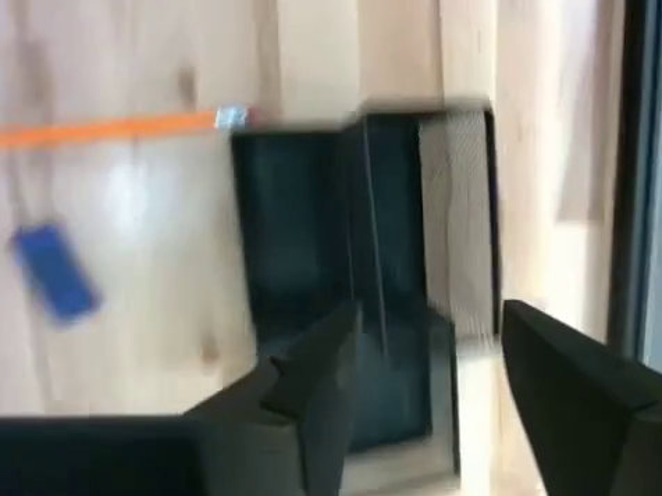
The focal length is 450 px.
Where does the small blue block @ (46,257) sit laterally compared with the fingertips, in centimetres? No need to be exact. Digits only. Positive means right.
-20
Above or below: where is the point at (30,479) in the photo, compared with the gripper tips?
below
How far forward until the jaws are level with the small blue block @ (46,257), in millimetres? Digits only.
126
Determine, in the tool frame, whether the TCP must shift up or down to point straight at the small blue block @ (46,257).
down
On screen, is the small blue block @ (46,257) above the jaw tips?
yes
